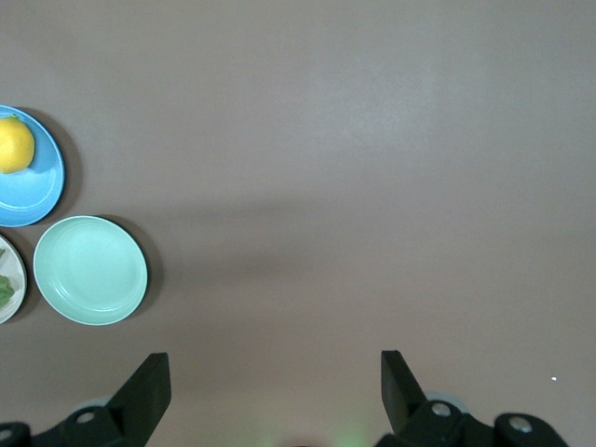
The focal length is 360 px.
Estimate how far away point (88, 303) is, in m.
0.653
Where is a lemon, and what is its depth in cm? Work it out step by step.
Position in the image: (14, 144)
Opposite edges: (17, 117), (17, 171)
Span in the image = 171 - 117 = 54 px
True span ≈ 8.3 cm
Distance = focal length × true span / span in the image = 360 × 8.3 / 54 = 55.3 cm
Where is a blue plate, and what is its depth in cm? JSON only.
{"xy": [36, 196], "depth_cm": 61.2}
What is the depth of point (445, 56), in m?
0.548
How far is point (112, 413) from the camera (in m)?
0.110
